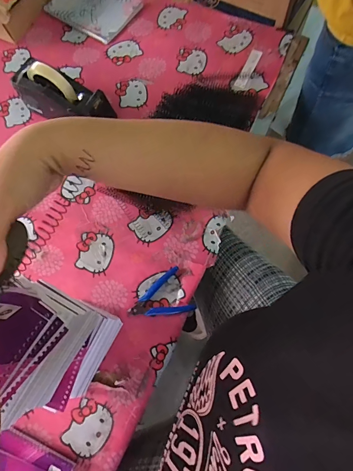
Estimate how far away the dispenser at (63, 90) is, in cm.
66.0
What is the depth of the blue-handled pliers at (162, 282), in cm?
57.6
